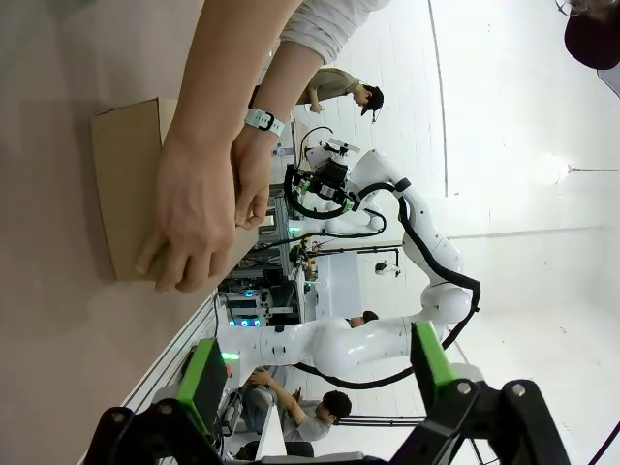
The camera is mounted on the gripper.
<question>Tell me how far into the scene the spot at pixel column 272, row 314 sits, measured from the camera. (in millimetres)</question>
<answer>Close to 2823 millimetres.</answer>
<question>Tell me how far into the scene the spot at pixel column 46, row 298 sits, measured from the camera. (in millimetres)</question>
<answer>Close to 229 millimetres.</answer>
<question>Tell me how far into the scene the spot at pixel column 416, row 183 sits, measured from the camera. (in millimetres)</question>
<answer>Close to 4340 millimetres.</answer>
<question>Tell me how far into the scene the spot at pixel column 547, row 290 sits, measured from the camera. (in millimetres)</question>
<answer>Close to 4406 millimetres.</answer>
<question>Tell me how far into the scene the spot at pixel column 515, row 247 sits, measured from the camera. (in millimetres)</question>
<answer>Close to 4332 millimetres.</answer>
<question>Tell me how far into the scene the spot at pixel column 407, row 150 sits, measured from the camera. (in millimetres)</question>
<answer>Close to 4241 millimetres.</answer>
